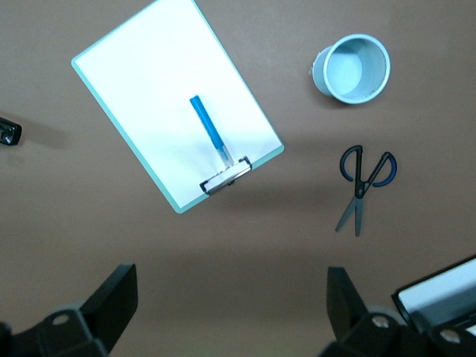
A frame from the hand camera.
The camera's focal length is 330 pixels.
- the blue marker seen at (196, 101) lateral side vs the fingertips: left
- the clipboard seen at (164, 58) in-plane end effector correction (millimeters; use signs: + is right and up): (-134, 176)
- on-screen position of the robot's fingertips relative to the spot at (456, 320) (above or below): above
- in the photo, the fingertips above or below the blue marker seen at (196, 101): below
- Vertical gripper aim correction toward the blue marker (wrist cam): up
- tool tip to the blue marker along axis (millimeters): 373
